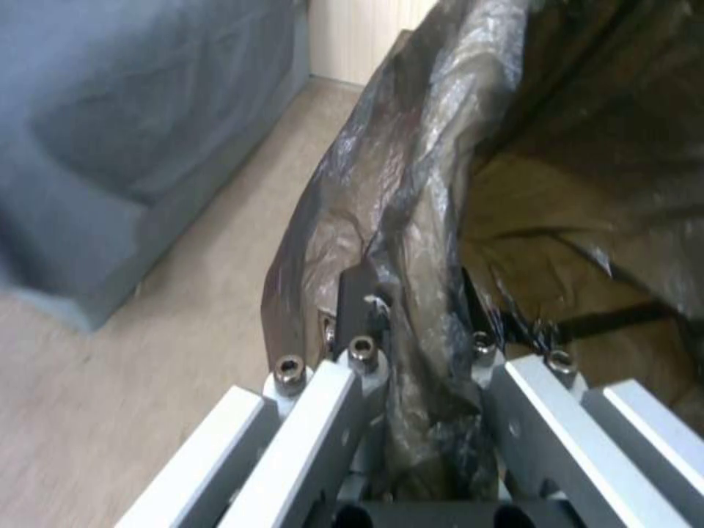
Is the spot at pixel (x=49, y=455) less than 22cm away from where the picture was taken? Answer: no
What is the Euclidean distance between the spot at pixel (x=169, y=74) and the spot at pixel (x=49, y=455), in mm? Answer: 398mm
